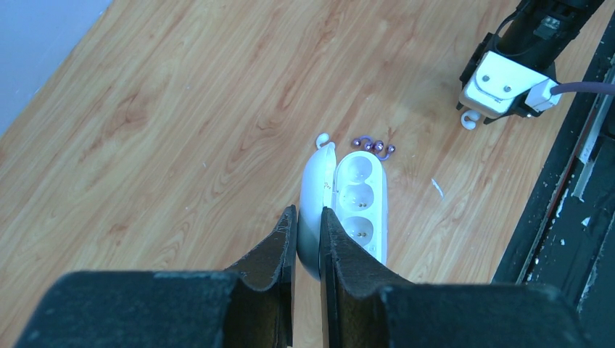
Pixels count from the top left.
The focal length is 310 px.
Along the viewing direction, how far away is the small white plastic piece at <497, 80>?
Approx. 27.2 centimetres.
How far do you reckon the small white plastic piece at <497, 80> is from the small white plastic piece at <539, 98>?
Approx. 3.7 centimetres.
